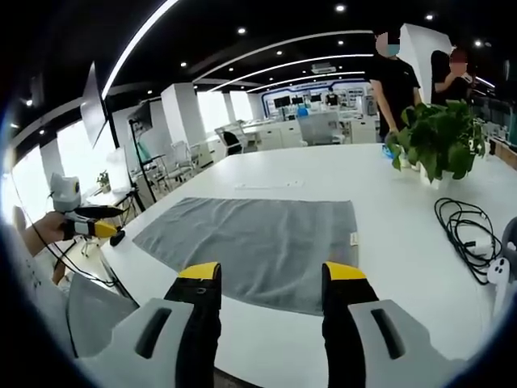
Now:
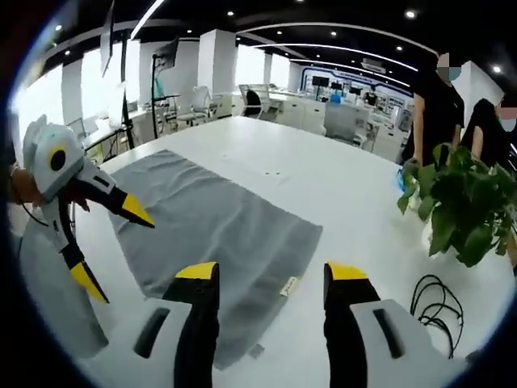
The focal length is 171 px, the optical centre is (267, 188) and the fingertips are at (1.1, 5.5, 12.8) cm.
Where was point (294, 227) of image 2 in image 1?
[333, 208]
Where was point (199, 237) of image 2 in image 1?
[267, 241]
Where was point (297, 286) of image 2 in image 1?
[360, 236]
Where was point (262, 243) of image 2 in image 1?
[318, 224]
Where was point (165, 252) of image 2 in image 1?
[245, 262]
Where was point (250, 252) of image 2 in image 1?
[314, 232]
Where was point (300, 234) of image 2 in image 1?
[339, 210]
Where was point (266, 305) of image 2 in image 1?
[346, 257]
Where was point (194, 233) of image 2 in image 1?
[261, 240]
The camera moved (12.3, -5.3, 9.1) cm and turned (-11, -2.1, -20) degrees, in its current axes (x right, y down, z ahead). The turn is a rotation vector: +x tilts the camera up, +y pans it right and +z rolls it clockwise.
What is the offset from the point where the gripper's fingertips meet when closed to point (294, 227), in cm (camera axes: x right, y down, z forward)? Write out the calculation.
In image 1: (333, 208)
Lens distortion: too large to triangulate
Estimated depth ≈ 35.5 cm
Right of the camera ≈ 5.8 cm
Down from the camera ≈ 8.2 cm
Offset = (right, down, depth) - fingertips = (5.8, 8.2, 35.5) - (1.1, 5.5, 12.8) = (4.7, 2.7, 22.7) cm
Between the fingers? no
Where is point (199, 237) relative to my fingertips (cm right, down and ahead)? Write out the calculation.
In image 1: (267, 241)
Lens distortion: too large to triangulate
Estimated depth ≈ 30.9 cm
Right of the camera ≈ -13.4 cm
Down from the camera ≈ 9.5 cm
Offset = (right, down, depth) - fingertips = (-13.4, 9.5, 30.9) - (1.1, 5.5, 12.8) = (-14.5, 4.0, 18.1) cm
Between the fingers? no
